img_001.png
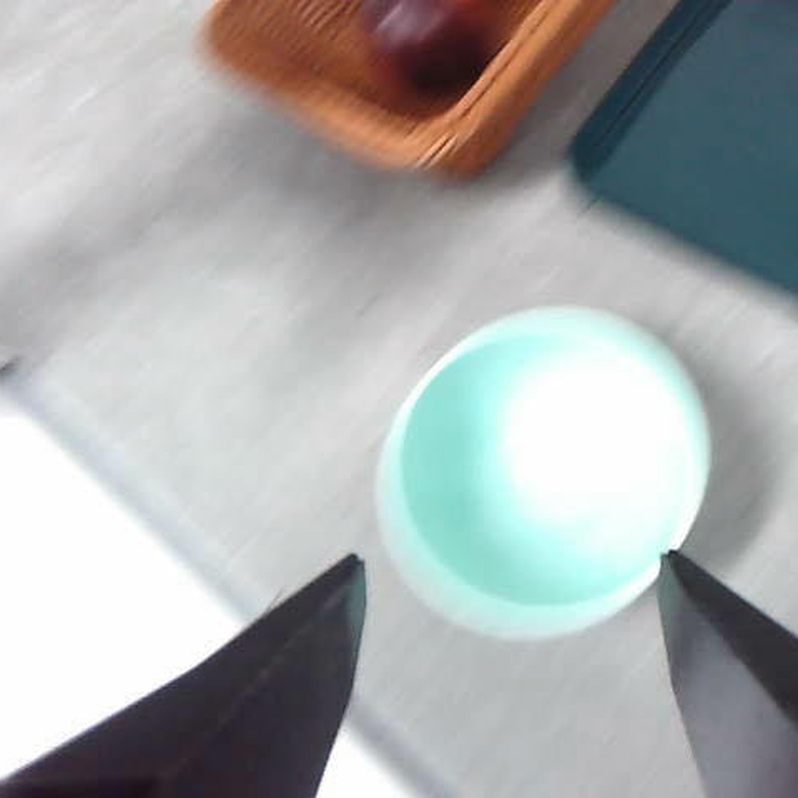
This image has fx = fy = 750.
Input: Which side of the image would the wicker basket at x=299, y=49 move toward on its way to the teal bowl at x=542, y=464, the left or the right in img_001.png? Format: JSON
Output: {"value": "right"}
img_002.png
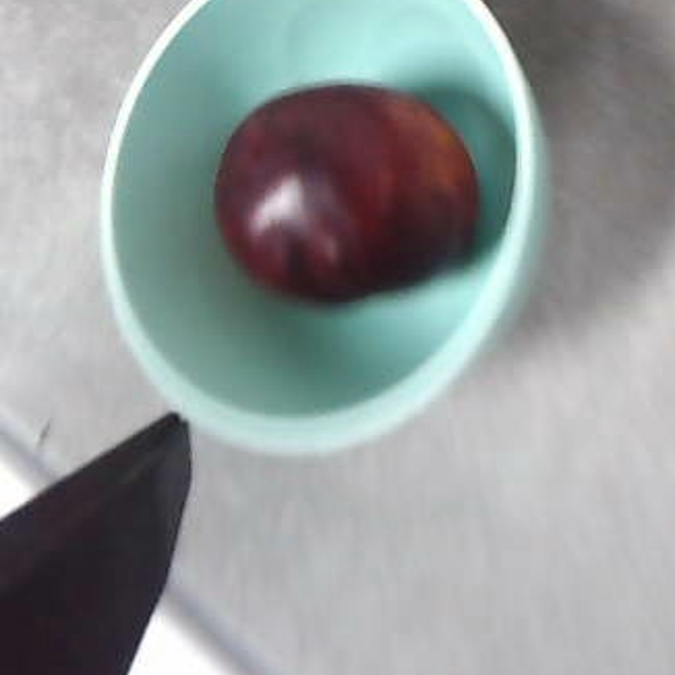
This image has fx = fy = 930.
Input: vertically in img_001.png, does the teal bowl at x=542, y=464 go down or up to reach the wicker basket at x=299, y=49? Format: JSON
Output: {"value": "up"}
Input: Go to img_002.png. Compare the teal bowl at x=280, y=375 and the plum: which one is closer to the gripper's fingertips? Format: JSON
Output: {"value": "plum"}
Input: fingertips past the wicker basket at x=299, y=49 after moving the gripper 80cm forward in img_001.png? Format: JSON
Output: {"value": true}
